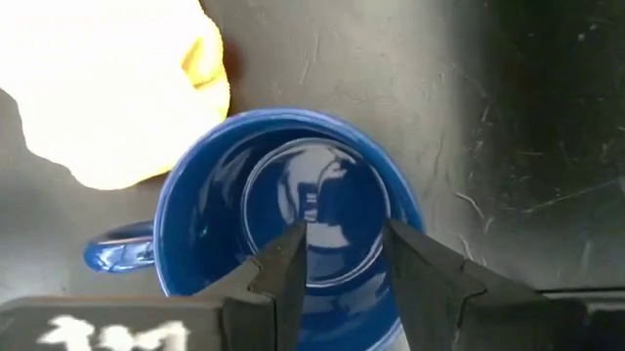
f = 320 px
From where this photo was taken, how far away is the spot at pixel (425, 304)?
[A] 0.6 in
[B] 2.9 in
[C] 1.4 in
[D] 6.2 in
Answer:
[B] 2.9 in
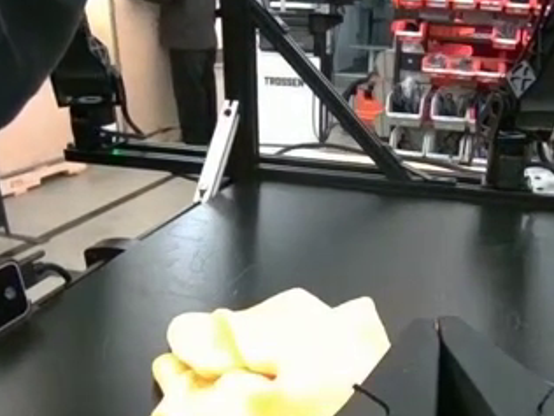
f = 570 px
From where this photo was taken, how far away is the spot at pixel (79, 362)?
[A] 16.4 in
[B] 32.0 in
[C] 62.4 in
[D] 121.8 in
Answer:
[A] 16.4 in
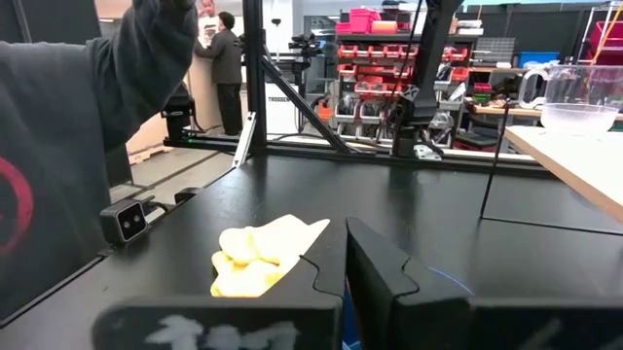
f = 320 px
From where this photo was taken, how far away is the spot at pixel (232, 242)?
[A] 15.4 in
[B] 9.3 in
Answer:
[A] 15.4 in
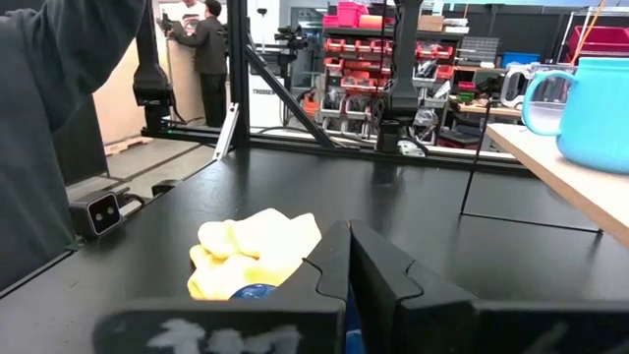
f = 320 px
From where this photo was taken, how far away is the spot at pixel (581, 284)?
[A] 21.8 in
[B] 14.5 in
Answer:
[B] 14.5 in
